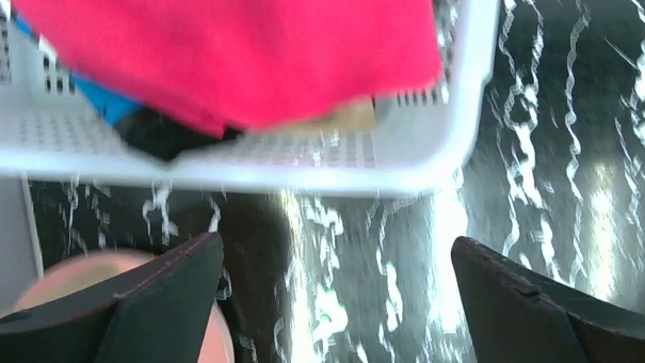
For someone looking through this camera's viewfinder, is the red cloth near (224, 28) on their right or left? left
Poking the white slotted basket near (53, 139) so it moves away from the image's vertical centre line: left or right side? right
